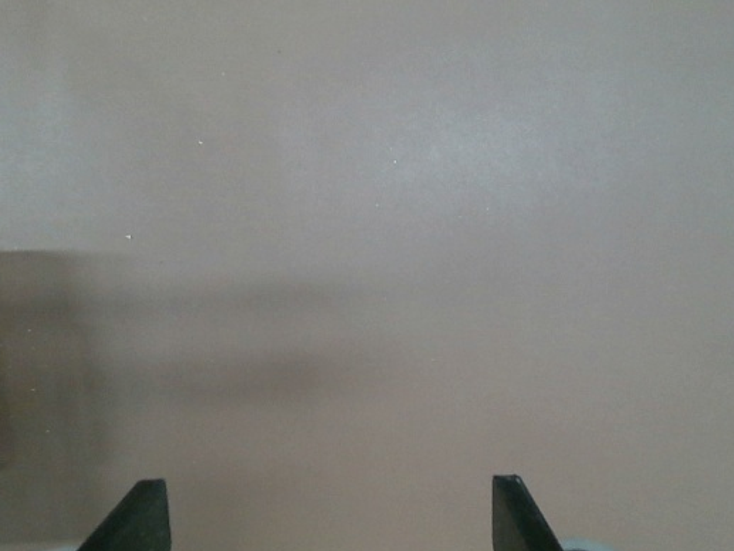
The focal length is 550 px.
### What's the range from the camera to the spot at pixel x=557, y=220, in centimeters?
60.8 centimeters

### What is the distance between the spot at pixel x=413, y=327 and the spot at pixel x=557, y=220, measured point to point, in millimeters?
198 millimeters

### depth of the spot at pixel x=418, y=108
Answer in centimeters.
59.6 centimeters

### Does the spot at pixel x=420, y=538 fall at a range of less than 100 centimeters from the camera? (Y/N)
Y

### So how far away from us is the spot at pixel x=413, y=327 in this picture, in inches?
24.6 inches

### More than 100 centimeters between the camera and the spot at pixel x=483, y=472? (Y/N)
N

